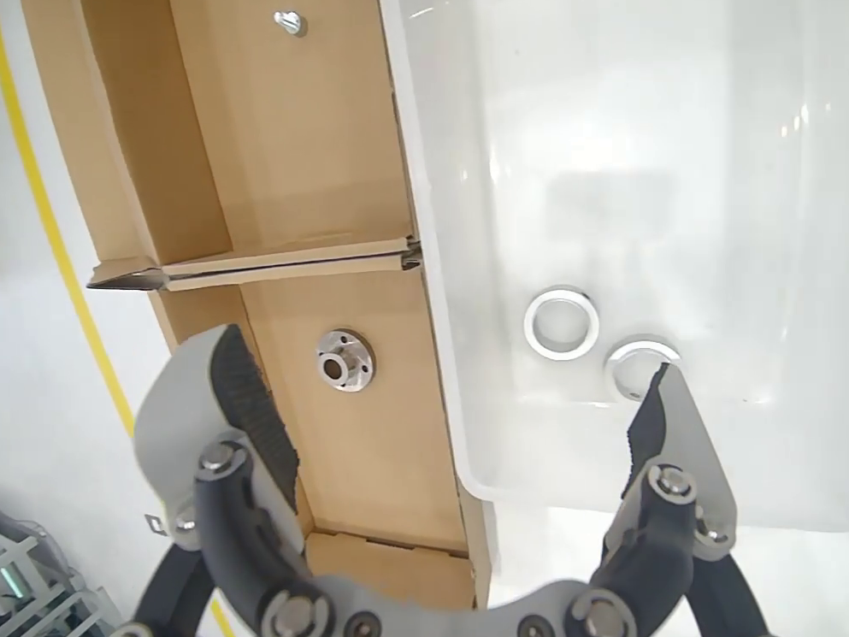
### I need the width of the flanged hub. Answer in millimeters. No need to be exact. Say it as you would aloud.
Forty-seven millimetres.

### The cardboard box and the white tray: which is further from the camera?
The cardboard box.

